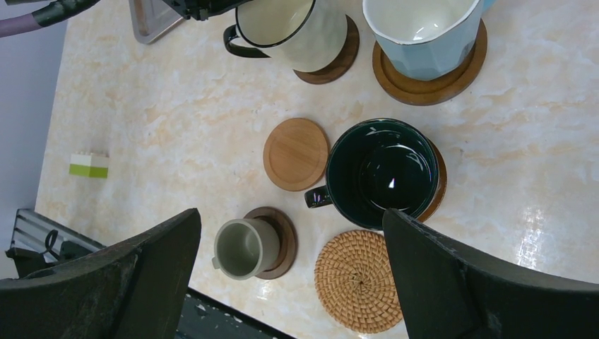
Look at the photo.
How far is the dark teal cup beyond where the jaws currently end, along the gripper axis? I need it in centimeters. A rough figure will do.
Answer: 13 cm.
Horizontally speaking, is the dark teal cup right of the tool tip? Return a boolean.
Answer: True
